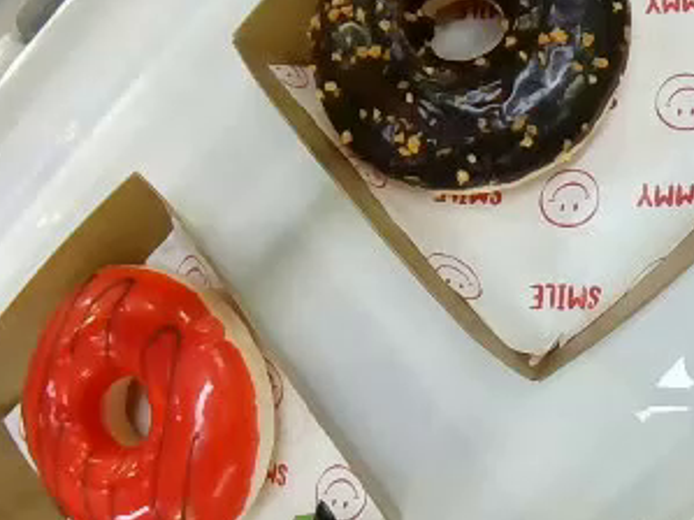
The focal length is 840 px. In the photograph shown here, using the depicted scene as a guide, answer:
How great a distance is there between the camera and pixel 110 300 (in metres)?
0.256

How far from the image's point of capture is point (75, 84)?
1.003 ft

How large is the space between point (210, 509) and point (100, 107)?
5.83 inches

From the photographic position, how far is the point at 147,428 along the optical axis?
26.1cm

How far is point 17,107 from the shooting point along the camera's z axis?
12.34 inches

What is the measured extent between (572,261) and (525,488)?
6.7cm

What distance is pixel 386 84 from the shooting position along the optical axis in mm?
224

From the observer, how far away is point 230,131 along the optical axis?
0.274 metres

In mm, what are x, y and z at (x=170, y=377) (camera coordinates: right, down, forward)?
(-53, 35, 245)

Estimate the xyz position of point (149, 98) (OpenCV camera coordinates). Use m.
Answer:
(-0.071, -0.056, 0.289)

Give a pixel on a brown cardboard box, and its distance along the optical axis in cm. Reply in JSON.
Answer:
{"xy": [3, 509], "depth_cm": 27.9}

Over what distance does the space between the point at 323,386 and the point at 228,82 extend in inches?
4.13

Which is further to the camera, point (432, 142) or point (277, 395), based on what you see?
point (277, 395)

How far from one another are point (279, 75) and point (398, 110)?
4.8cm

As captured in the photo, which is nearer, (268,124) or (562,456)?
(562,456)

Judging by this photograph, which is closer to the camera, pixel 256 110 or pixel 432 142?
pixel 432 142

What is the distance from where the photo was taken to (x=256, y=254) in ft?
0.877

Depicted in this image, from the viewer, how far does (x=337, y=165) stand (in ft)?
0.791
